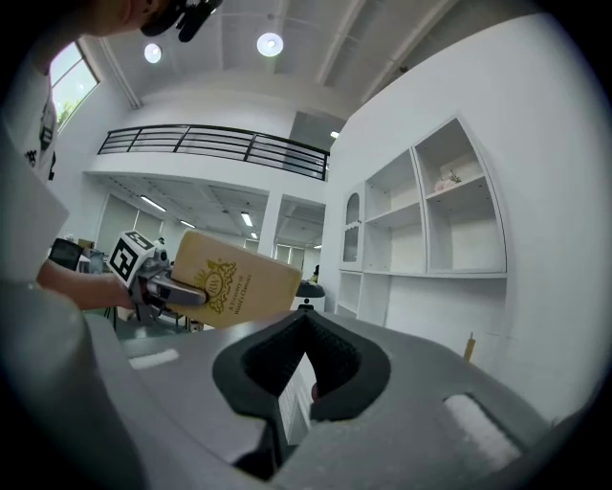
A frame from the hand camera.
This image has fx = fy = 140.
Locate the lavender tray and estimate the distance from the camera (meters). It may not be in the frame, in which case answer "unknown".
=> unknown
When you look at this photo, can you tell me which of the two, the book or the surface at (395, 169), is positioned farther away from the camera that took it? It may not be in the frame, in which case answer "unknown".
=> The surface at (395, 169).
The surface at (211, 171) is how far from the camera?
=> About 1.96 m.
